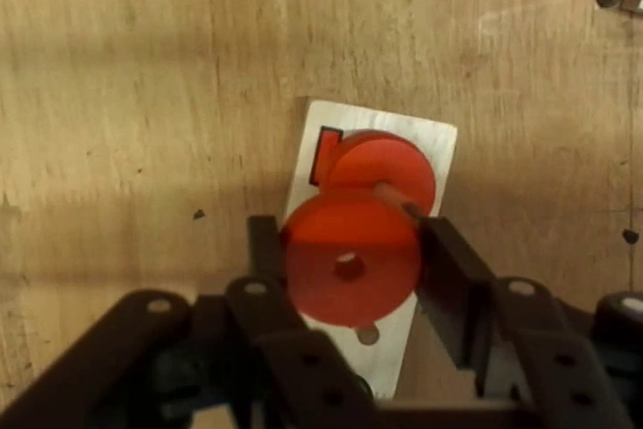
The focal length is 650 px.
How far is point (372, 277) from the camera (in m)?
0.166
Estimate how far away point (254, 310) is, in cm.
11.8
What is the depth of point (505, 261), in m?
0.247
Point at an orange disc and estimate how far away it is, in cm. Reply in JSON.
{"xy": [350, 240], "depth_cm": 16.6}
